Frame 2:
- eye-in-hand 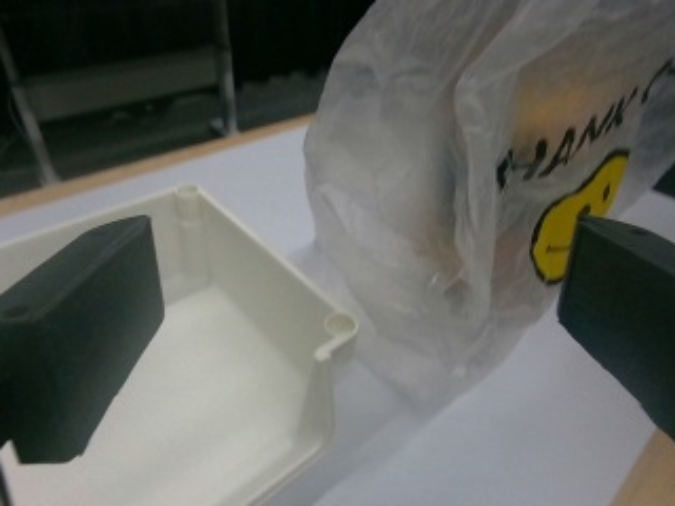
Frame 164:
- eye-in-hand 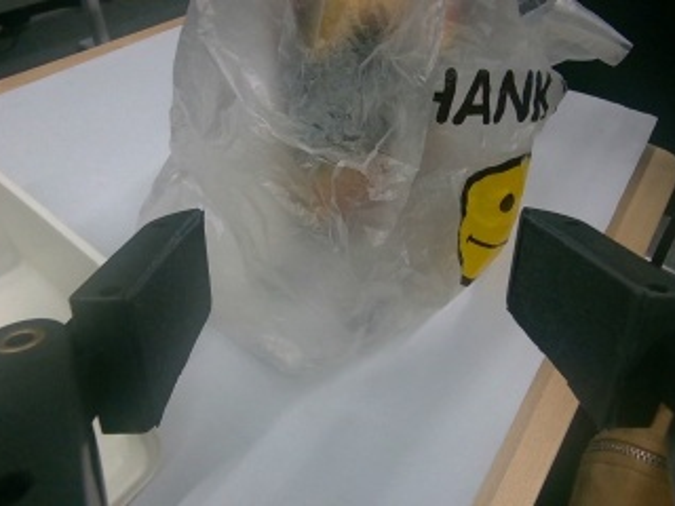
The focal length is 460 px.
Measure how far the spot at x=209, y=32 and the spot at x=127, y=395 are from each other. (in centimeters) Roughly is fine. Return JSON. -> {"result_cm": 17}
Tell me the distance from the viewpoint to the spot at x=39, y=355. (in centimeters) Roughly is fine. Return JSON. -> {"result_cm": 6}
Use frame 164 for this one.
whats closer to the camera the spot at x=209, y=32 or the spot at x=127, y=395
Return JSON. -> {"result": "spot at x=127, y=395"}
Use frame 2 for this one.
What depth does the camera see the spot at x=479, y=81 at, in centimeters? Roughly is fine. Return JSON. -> {"result_cm": 18}
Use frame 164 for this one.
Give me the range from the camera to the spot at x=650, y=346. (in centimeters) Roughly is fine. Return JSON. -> {"result_cm": 7}
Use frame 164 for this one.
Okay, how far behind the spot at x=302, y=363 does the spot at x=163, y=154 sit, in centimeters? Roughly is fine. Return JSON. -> {"result_cm": 12}
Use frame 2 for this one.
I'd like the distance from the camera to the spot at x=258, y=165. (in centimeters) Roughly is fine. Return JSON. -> {"result_cm": 57}
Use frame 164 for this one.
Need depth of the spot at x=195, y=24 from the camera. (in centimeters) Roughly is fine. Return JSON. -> {"result_cm": 20}
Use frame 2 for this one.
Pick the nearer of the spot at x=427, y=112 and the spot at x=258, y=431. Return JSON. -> {"result": "spot at x=427, y=112"}
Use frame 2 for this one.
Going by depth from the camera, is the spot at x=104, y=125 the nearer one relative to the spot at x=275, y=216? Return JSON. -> {"result": false}
